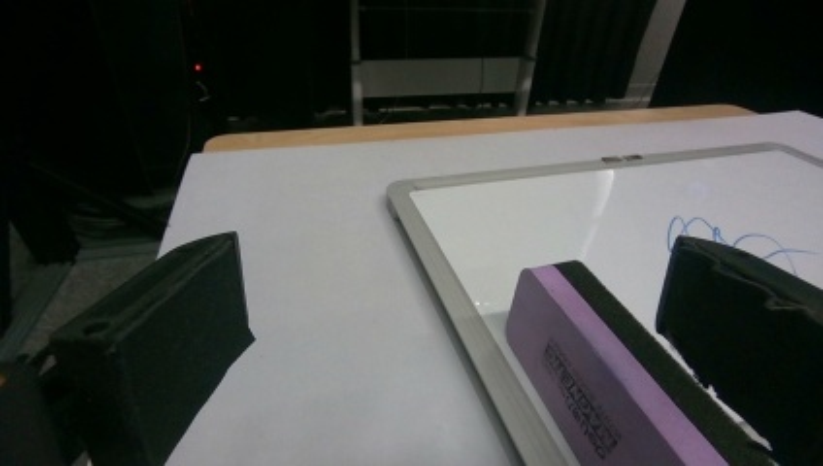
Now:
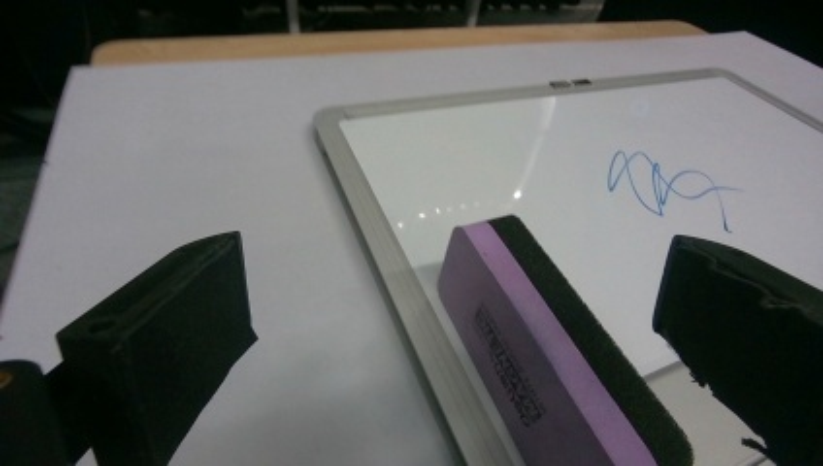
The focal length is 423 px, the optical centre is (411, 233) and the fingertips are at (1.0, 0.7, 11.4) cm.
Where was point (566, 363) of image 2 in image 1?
[638, 385]
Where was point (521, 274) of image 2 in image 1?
[588, 309]
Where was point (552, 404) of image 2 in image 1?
[627, 428]
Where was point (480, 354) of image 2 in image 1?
[550, 391]
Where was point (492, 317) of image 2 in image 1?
[561, 350]
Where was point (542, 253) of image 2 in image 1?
[608, 291]
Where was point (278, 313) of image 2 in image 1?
[355, 354]
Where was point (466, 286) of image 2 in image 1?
[534, 323]
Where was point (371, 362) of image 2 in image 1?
[442, 398]
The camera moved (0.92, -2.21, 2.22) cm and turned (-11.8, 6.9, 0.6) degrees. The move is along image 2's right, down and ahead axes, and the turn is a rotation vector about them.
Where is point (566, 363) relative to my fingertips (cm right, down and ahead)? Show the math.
Match in image 1: (638, 385)
Lens distortion: small
With the camera's turn undone = (638, 385) rotated by (11.8, -6.9, -0.6) degrees = (568, 285)
Disparity in y = 285 - 363 = -78 px
Pixels from centre = 285 - 233 = 52 px
Depth = (focal length * move down - pixels from centre * move ahead) / disparity = (423 * (-2.21) - 52 * 2.22) / (-78) = (-934.83 - 115.44) / (-78) = -1050.27 / (-78) = 13.5 cm
Right of the camera = (x - centre x) * depth / focal length = (566 - 411) * 13.5 / 423 = 4.9 cm
Down from the camera = (y - centre y) * depth / focal length = (363 - 233) * 13.5 / 423 = 4.1 cm
From the fingertips = (right, down, depth) - fingertips = (4.9, 4.1, 13.5) - (1.0, 0.7, 11.4) = (3.9, 3.4, 2.1) cm
Between the fingers? no
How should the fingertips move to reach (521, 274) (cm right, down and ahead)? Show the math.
Match in image 1: (588, 309)
Lens distortion: small
With the camera's turn undone = (588, 309) rotated by (11.8, -6.9, -0.6) degrees = (529, 218)
Disparity in y = 218 - 274 = -56 px
Pixels from centre = 218 - 233 = -15 px
Depth = (focal length * move down - pixels from centre * move ahead) / disparity = (423 * (-2.21) - (-15) * 2.22) / (-56) = (-934.83 - (-33.3)) / (-56) = -901.53 / (-56) = 16.1 cm
Right of the camera = (x - centre x) * depth / focal length = (521 - 411) * 16.1 / 423 = 4.2 cm
Down from the camera = (y - centre y) * depth / focal length = (274 - 233) * 16.1 / 423 = 1.6 cm
From the fingertips = (right, down, depth) - fingertips = (4.2, 1.6, 16.1) - (1.0, 0.7, 11.4) = (3.2, 0.9, 4.7) cm
Between the fingers? no
